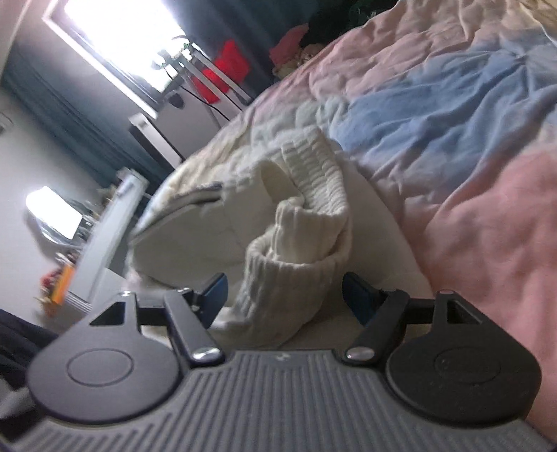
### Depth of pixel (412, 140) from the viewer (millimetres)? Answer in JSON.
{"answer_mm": 222}

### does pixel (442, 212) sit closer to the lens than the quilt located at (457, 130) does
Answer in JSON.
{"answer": true}

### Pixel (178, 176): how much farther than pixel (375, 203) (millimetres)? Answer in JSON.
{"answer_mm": 496}

